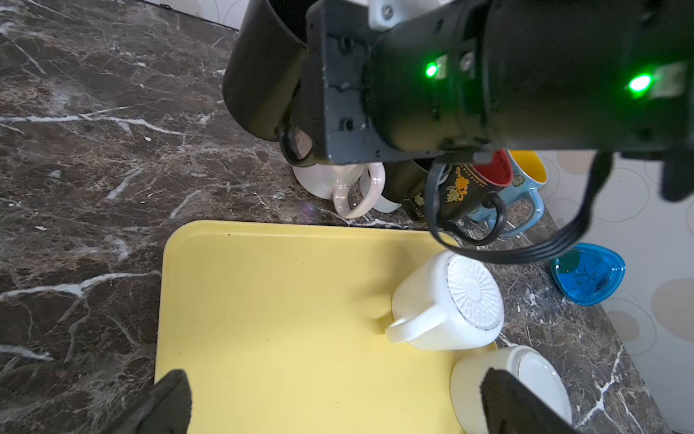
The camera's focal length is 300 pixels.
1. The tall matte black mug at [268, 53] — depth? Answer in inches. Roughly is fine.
8 in.
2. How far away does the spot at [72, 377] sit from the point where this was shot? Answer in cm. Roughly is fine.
20 cm.
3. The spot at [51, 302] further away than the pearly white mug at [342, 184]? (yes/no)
No.
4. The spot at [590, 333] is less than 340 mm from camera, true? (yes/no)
No.
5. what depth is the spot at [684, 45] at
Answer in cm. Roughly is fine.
7 cm.
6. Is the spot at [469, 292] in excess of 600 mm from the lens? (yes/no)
No.
